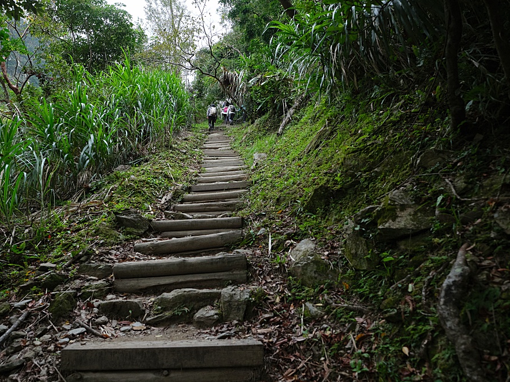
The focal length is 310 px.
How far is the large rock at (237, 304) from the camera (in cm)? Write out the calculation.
Edges: (231, 286), (231, 321)
Actual size ≈ 23.3 cm
Apparent size = 321 - 286 = 35 px
Depth = focal length * actual size / apparent size = 310 * 23.3 / 35 = 206.4 cm
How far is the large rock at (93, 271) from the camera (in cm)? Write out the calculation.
Edges: (77, 270), (112, 270)
Actual size ≈ 28.6 cm
Apparent size = 112 - 77 = 35 px
Depth = focal length * actual size / apparent size = 310 * 28.6 / 35 = 253.3 cm
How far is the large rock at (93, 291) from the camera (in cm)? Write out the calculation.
Edges: (80, 292), (110, 288)
Actual size ≈ 23.3 cm
Apparent size = sqrt((110 - 80)^2 + (292 - 288)^2) = 30 px
Depth = focal length * actual size / apparent size = 310 * 23.3 / 30 = 240.8 cm
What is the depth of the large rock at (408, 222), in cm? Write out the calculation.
Edges: (377, 228), (433, 212)
Actual size ≈ 32.0 cm
Apparent size = sqrt((433 - 377)^2 + (228 - 212)^2) = 58 px
Depth = focal length * actual size / apparent size = 310 * 32.0 / 58 = 171.0 cm
